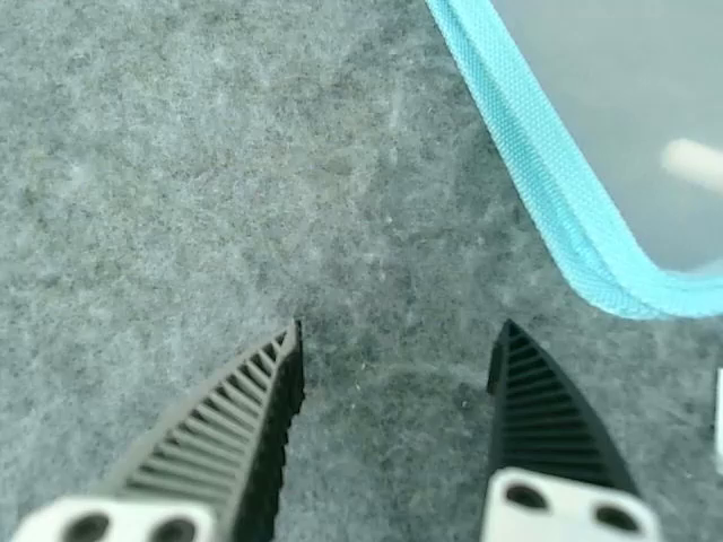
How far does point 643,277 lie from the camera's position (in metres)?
0.137

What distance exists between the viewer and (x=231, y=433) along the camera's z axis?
9.4 cm

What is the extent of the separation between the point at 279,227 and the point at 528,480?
113 millimetres

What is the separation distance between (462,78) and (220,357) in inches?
4.95

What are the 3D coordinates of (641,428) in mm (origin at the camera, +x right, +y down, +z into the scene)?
(80, 44, 144)

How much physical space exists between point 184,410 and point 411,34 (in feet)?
0.508

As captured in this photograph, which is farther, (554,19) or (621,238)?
(554,19)

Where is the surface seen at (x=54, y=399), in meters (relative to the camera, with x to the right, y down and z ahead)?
(-0.092, 0.038, 0.154)

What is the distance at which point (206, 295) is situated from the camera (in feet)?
0.532

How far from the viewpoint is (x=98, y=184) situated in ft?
0.574

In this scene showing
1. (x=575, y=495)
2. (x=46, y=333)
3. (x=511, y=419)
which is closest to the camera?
(x=575, y=495)

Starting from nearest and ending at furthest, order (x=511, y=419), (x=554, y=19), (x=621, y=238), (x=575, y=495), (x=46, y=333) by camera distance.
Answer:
(x=575, y=495), (x=511, y=419), (x=621, y=238), (x=46, y=333), (x=554, y=19)

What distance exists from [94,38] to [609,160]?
19.2cm

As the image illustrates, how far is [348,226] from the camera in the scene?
0.548ft

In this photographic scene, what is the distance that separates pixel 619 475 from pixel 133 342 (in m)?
0.135

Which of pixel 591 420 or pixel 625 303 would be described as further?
pixel 625 303

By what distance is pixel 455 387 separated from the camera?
15.0 centimetres

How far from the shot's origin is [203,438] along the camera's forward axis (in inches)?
3.62

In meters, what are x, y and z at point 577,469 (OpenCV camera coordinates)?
(0.037, 0.033, 0.087)

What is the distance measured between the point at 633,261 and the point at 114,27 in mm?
199

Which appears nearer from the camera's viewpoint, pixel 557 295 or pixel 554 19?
pixel 557 295

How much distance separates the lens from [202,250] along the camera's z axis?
0.547ft

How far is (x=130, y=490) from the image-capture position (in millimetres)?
79
